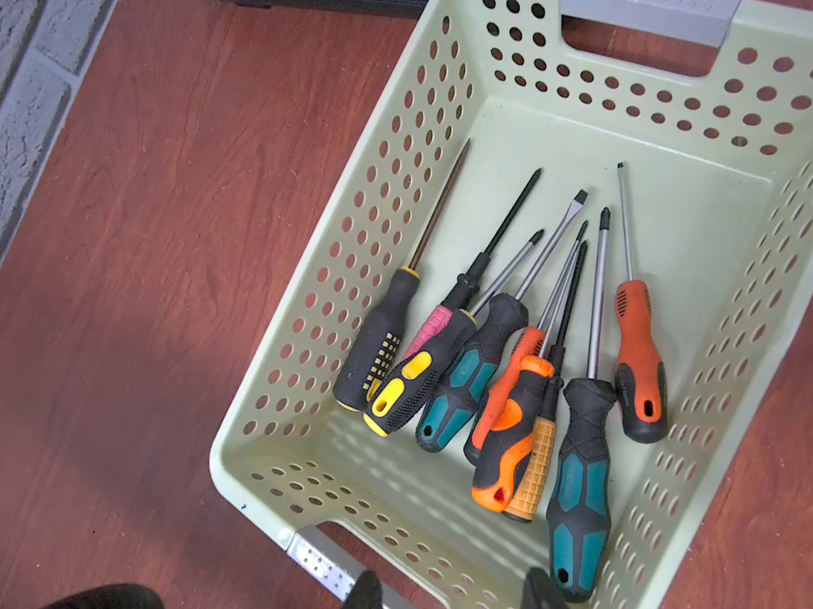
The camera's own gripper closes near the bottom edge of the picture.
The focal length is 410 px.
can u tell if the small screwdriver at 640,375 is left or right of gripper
right
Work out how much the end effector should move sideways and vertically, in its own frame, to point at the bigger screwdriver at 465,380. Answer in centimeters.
right: 0.2cm; down: 2.9cm
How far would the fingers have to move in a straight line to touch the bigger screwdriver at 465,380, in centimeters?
15.2cm
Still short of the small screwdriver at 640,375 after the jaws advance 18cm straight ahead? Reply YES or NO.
NO
